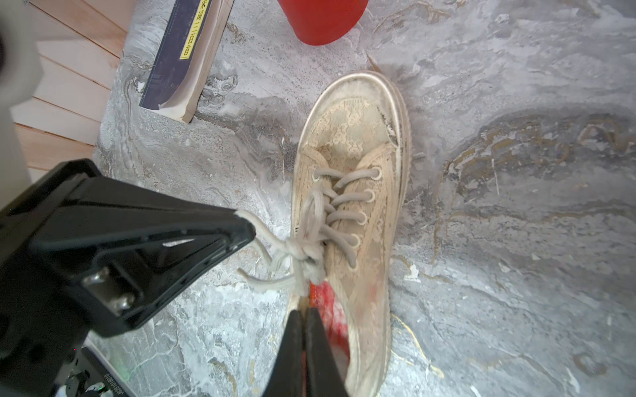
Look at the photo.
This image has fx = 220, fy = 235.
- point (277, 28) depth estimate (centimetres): 28.5
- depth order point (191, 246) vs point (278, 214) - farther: point (278, 214)
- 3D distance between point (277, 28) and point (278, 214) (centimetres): 22.3
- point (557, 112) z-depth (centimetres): 16.1
